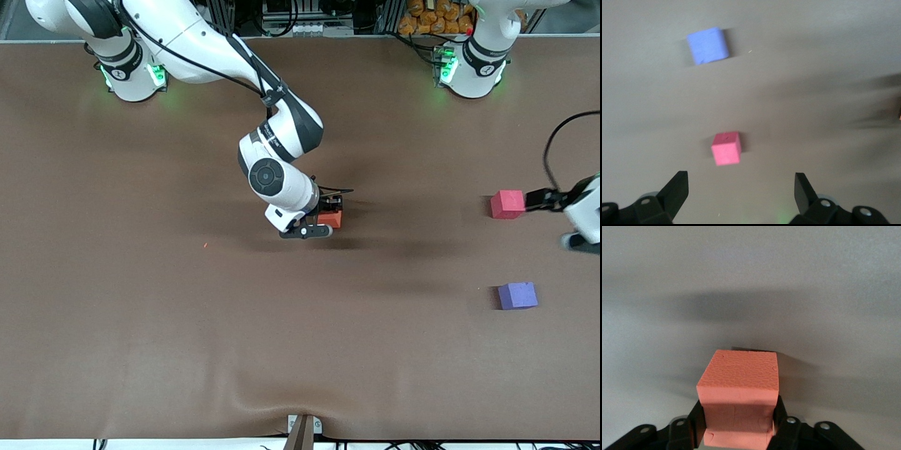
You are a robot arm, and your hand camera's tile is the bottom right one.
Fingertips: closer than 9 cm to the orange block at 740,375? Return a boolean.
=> True
